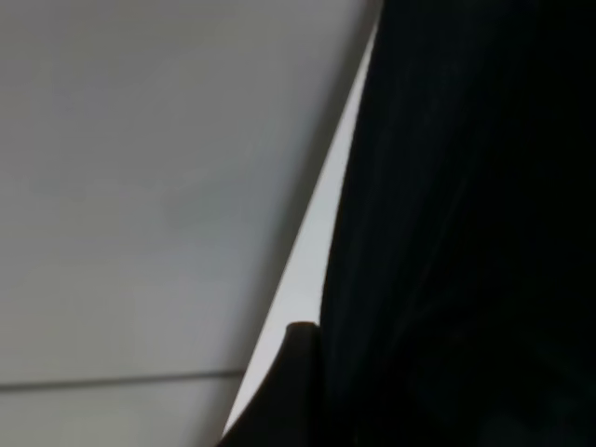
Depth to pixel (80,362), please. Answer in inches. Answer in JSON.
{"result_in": 12.6}
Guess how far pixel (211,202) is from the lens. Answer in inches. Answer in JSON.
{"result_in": 13.0}
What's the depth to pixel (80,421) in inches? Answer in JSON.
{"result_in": 13.4}
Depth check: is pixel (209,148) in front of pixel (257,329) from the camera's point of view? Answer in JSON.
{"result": true}
